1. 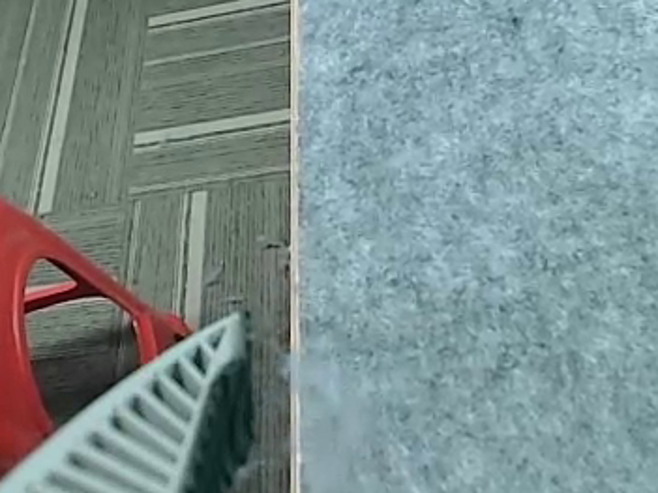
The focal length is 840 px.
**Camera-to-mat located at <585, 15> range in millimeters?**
About 279 millimeters

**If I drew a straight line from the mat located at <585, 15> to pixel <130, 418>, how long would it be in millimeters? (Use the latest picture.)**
About 231 millimeters

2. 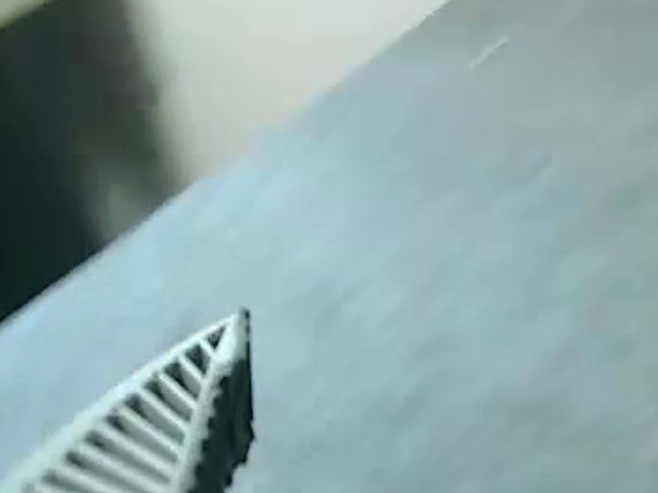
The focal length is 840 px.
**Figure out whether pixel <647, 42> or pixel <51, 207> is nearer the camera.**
Pixel <647, 42>

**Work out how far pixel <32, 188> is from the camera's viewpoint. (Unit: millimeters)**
About 1251 millimeters

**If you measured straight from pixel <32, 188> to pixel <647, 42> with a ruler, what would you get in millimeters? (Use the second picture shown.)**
About 983 millimeters

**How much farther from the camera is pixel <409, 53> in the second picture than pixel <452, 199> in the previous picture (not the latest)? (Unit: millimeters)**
312 millimeters

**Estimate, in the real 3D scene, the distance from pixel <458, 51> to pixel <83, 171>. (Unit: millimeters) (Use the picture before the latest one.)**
About 1176 millimeters

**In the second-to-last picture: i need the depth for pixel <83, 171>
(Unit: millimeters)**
About 1373 millimeters

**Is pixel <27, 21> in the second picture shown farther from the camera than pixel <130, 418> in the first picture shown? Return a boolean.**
True

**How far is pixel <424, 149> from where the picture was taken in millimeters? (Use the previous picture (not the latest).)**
About 270 millimeters

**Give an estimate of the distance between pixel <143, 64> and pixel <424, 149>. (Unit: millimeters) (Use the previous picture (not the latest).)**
About 1269 millimeters

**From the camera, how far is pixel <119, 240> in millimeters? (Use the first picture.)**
About 1290 millimeters

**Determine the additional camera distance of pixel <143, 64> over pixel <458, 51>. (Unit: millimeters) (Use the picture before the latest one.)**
About 1170 millimeters

